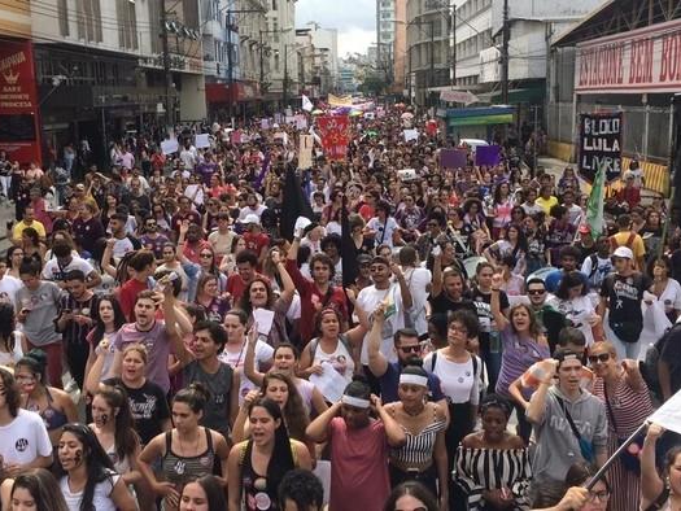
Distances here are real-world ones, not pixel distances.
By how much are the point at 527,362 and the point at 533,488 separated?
1811mm

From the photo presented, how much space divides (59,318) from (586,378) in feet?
14.4

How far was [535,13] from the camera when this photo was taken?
157 ft

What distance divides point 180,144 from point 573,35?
1616 centimetres

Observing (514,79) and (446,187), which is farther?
(514,79)

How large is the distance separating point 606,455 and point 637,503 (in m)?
0.30

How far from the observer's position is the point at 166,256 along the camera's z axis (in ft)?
28.8

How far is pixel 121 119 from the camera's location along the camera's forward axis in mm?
40871

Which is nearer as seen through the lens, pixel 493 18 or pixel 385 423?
pixel 385 423

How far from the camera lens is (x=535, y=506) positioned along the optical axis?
4312mm

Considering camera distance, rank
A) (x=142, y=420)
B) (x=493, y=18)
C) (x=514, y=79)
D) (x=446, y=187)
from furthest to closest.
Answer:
(x=493, y=18) > (x=514, y=79) > (x=446, y=187) > (x=142, y=420)

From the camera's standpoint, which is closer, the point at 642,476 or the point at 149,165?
the point at 642,476

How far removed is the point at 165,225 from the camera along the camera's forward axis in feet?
40.0

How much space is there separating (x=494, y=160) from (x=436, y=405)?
51.9 feet

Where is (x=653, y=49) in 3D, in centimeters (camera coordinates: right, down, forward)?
(896, -589, 2630)

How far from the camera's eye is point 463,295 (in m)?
7.67

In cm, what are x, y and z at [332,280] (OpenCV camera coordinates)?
(-7, 24, 867)

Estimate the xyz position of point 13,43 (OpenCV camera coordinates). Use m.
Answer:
(-9.49, -6.16, 26.19)

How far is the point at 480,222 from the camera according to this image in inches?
480

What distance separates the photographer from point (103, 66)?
1396 inches

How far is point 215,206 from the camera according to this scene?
12.5m

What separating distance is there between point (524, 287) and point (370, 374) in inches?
96.7

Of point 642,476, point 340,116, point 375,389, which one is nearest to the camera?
point 642,476
